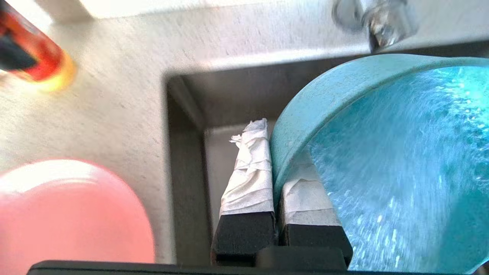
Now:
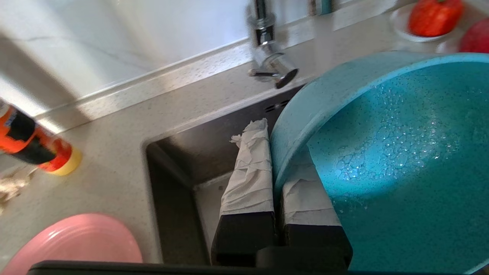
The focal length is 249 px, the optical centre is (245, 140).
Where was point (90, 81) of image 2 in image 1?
out of view
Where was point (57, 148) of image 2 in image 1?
[41, 52]
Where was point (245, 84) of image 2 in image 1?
[320, 27]
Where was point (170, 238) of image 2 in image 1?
[183, 204]
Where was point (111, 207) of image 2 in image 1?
[114, 154]
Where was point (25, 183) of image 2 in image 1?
out of view
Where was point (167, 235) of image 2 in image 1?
[180, 203]
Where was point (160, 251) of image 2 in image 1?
[173, 227]
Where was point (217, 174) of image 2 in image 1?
[238, 122]
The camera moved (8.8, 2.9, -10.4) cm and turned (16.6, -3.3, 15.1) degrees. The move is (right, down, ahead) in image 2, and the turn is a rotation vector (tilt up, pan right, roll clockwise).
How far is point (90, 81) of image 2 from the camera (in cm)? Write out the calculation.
Same point in image 1: out of view, so can't triangulate
Estimated depth ≈ 40.9 cm
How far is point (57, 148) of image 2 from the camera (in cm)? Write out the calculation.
Same point in image 1: (41, 52)
Lens distortion: small
With the camera's turn undone = (41, 52) rotated by (-16.6, 3.3, -15.1) degrees = (63, 178)
Disparity in y = 178 - 148 = 30 px
Pixels from centre = 178 - 140 = 38 px
Depth = (focal length × move down - pixels from centre × move ahead) / disparity = (249 × 2.9 - 38 × (-10.4)) / 30 = (722.1 - (-395.2)) / 30 = 1117.3 / 30 = 37.2 cm
